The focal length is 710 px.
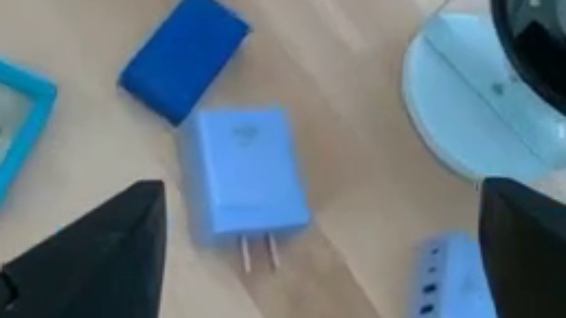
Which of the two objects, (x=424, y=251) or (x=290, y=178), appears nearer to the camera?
(x=290, y=178)

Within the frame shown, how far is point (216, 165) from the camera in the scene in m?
0.300

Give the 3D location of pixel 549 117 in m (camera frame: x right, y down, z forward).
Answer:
(0.149, -0.024, 0.403)

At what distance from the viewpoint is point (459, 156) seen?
380 mm

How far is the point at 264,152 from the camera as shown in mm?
312

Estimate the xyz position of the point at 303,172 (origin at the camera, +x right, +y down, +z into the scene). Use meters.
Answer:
(0.010, 0.006, 0.348)

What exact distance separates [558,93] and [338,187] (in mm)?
118

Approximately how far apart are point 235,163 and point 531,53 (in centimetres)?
12.8

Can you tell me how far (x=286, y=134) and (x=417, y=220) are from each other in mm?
90

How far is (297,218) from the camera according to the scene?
0.307 meters

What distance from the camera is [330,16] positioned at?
1.276 ft

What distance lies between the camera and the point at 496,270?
0.102m

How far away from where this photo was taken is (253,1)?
37.2 centimetres

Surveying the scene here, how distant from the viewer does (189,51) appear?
1.072 feet

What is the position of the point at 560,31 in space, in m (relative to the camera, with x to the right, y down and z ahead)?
(0.112, -0.052, 0.286)

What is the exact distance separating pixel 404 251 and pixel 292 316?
0.229ft

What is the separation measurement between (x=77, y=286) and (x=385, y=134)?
1.028 ft

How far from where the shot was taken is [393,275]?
13.70 inches

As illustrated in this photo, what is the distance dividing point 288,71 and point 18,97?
136 millimetres
